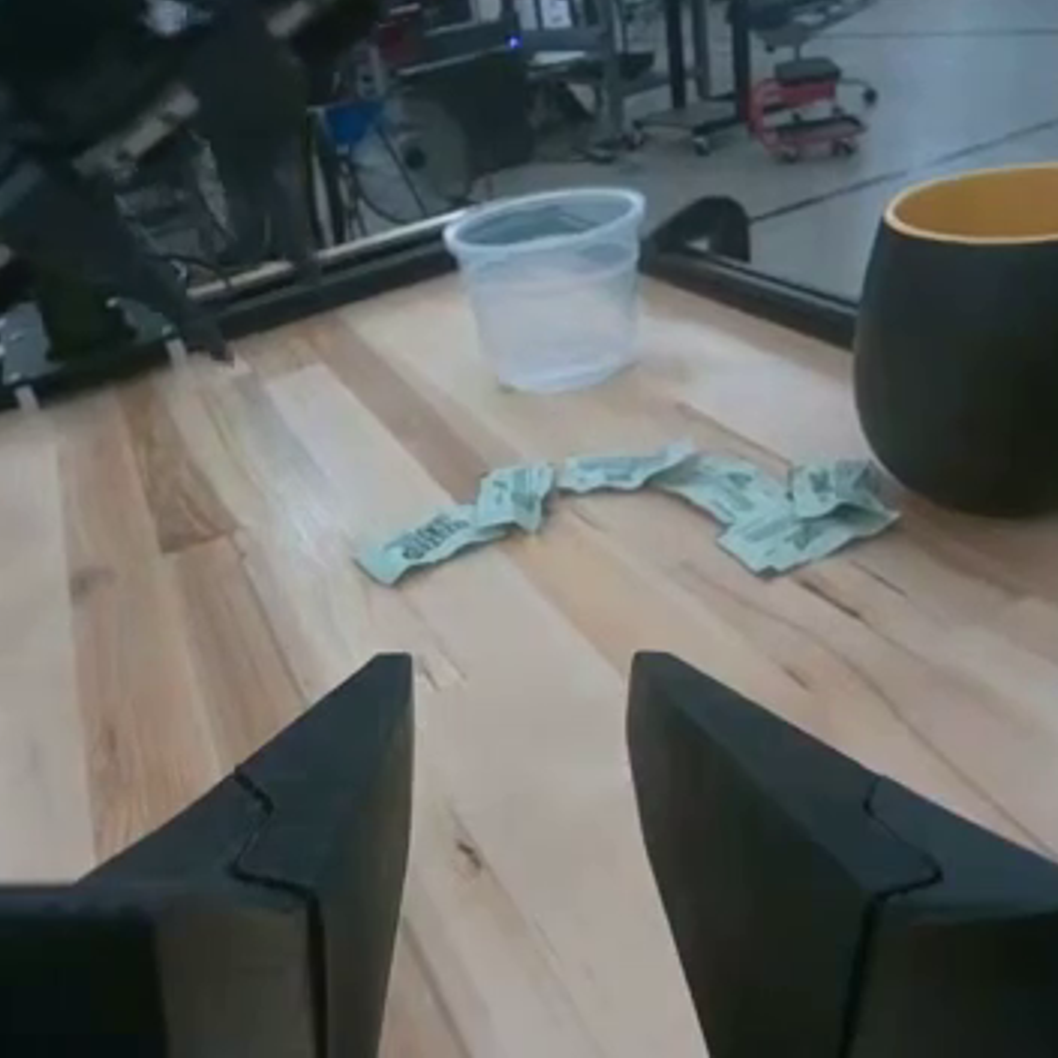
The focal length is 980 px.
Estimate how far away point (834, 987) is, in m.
0.06
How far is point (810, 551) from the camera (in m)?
0.36
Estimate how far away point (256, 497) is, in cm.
48.2
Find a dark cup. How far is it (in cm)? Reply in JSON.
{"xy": [1023, 341], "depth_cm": 30.4}
